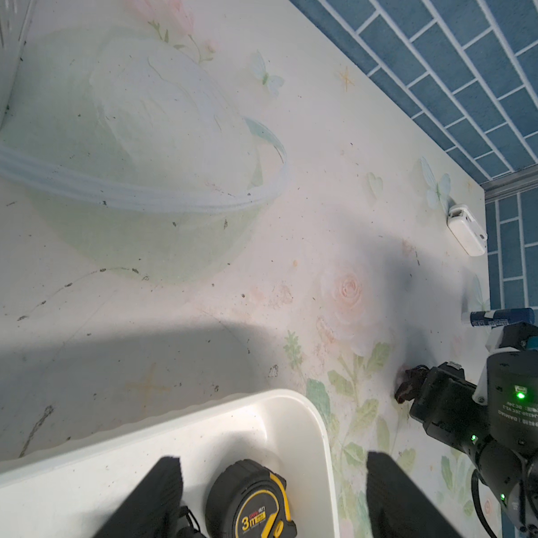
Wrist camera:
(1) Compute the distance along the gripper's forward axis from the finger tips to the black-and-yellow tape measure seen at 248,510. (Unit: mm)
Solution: Around 64 millimetres to go.
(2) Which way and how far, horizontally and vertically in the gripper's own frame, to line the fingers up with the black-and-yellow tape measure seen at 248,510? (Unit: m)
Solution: Move 0.017 metres to the left and 0.144 metres down.
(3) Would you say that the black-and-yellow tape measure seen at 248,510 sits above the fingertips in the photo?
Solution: No.
